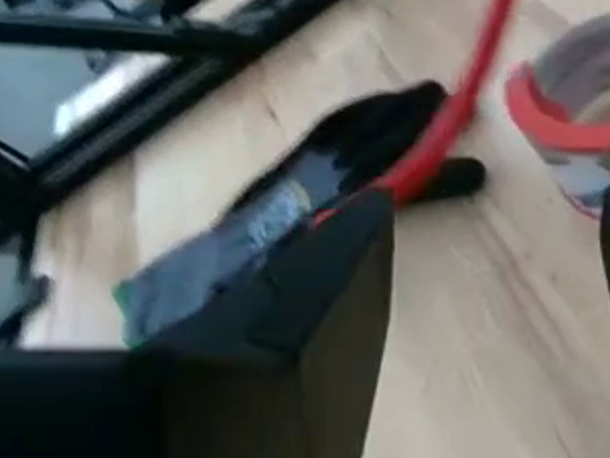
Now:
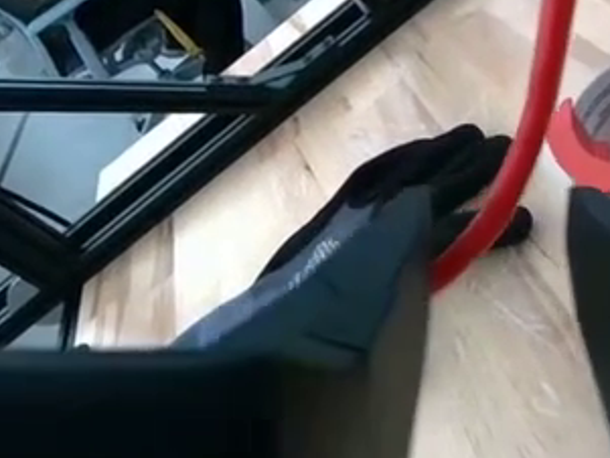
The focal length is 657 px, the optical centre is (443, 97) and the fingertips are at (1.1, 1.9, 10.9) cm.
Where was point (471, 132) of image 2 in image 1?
[434, 90]
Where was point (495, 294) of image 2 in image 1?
[447, 239]
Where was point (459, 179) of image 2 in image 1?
[417, 132]
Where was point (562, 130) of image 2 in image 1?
[518, 89]
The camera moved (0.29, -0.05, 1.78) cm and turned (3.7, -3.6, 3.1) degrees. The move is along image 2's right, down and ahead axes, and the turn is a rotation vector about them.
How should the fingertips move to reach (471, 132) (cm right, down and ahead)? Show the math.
In image 1: (434, 90)
Lens distortion: small
Corrected for the turn = (434, 90) rotated by (-3.7, 3.6, -3.1) degrees = (476, 132)
Disparity in x = 476 − 471 = 5 px, too small to triangulate
Depth by eye ≈ 37.1 cm
Right of the camera = (x − centre x) × depth ÷ focal length = (471 − 443) × 37.1 ÷ 657 = 1.6 cm
Down from the camera = (y − centre y) × depth ÷ focal length = (132 − 97) × 37.1 ÷ 657 = 2.0 cm
From the fingertips = (right, down, depth) − fingertips = (1.6, 2.0, 37.1) − (1.1, 1.9, 10.9) = (0.5, 0.1, 26.2) cm
Between the fingers? no
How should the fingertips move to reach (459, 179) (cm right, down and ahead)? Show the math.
In image 1: (417, 132)
Lens distortion: small
Corrected for the turn = (417, 132) rotated by (-3.7, 3.6, -3.1) degrees = (461, 175)
Disparity in y = 175 − 179 = -4 px, too small to triangulate
Depth by eye ≈ 35.0 cm
Right of the camera = (x − centre x) × depth ÷ focal length = (459 − 443) × 35.0 ÷ 657 = 0.9 cm
Down from the camera = (y − centre y) × depth ÷ focal length = (179 − 97) × 35.0 ÷ 657 = 4.4 cm
From the fingertips = (right, down, depth) − fingertips = (0.9, 4.4, 35.0) − (1.1, 1.9, 10.9) = (-0.2, 2.5, 24.1) cm
Between the fingers? no
